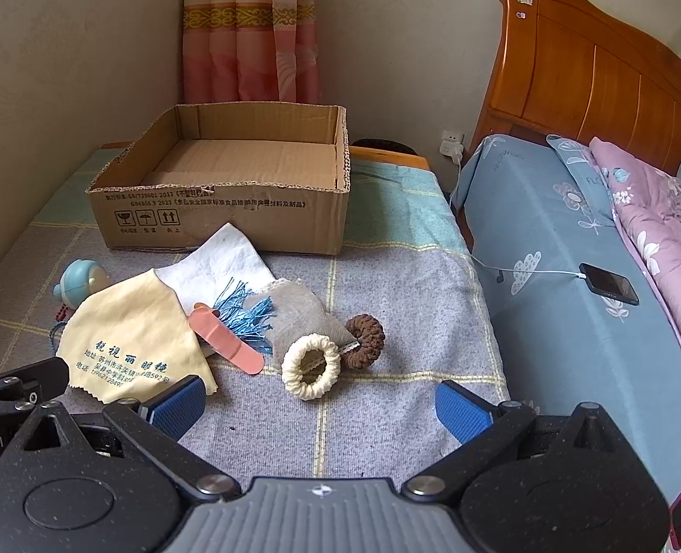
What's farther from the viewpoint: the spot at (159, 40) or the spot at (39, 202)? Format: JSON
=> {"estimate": "spot at (159, 40)"}
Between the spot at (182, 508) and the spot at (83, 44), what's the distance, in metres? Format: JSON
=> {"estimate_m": 0.652}
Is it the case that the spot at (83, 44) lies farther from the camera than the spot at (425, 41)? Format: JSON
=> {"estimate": false}
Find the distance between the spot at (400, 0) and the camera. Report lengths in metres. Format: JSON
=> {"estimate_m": 0.926}
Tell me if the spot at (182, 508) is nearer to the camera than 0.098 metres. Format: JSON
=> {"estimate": true}
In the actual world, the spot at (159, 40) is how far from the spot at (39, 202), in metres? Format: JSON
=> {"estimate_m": 0.489}
